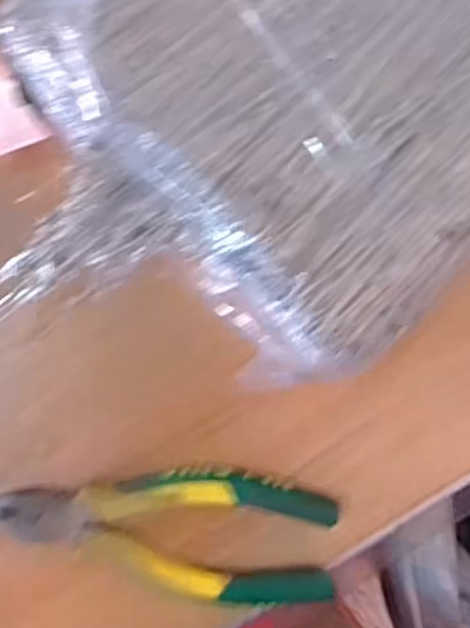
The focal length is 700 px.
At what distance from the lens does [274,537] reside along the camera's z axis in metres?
0.36

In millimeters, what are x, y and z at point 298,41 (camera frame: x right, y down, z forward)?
(29, -119, 299)

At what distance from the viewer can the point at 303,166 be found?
0.29 m

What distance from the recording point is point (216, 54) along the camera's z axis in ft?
0.95

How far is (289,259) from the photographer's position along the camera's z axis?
0.28 m

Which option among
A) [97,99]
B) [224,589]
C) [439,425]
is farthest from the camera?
[439,425]

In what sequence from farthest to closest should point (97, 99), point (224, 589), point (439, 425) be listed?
1. point (439, 425)
2. point (224, 589)
3. point (97, 99)

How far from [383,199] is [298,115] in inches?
1.92

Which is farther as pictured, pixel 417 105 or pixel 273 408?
pixel 273 408

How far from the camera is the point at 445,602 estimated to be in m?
0.56

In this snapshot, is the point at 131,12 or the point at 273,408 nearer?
the point at 131,12

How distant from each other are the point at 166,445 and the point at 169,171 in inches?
5.33

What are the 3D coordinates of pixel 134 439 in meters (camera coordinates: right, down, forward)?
(-0.048, 0.058, 0.347)

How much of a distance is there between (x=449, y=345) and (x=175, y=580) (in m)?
0.17

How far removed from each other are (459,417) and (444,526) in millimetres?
228

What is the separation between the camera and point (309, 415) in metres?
0.36

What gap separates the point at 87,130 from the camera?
28.7 cm

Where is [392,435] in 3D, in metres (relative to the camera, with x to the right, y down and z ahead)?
(0.074, 0.056, 0.365)

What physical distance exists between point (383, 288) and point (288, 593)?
143mm

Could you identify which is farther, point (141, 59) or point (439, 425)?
point (439, 425)

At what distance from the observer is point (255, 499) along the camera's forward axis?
1.112 ft

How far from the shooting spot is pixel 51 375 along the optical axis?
0.35 meters

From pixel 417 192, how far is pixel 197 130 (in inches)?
3.66
